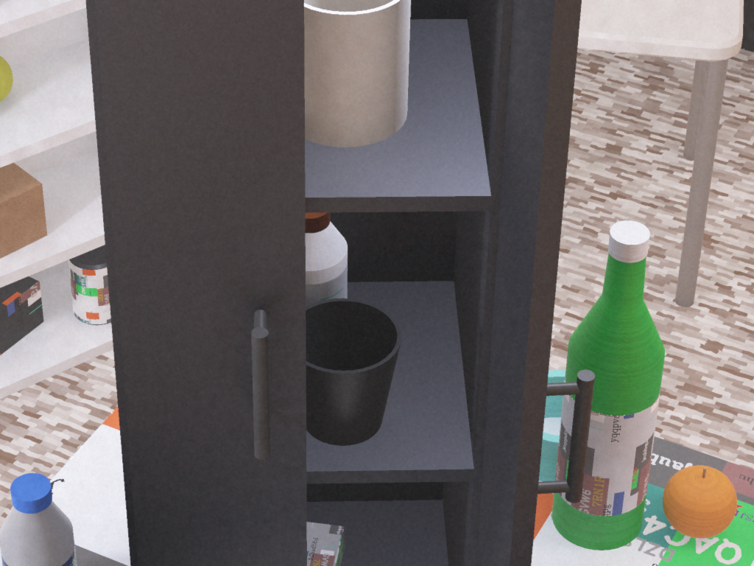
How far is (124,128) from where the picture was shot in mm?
1265

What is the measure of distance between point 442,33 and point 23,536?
0.488 metres

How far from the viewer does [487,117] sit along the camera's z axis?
1.347 metres

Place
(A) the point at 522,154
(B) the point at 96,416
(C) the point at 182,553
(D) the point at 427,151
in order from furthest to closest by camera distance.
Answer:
(B) the point at 96,416 → (C) the point at 182,553 → (D) the point at 427,151 → (A) the point at 522,154

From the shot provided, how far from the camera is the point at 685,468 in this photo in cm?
176.3

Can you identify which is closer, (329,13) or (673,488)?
(329,13)

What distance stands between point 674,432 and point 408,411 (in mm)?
1479

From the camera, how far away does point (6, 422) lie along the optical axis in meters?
2.933

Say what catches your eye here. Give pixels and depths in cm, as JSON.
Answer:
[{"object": "bottle", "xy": [36, 527], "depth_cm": 158.1}]

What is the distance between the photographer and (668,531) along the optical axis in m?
1.773

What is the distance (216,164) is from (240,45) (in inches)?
3.39

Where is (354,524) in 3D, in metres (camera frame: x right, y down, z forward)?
(-0.019, 0.199, 1.757)

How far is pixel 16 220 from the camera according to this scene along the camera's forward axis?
112.89 inches

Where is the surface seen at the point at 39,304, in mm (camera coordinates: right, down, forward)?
(-484, 31, 3049)

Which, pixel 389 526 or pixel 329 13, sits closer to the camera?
pixel 329 13

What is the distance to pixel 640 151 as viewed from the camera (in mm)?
3467

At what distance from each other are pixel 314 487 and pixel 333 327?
0.301m

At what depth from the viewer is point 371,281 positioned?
1.632 m
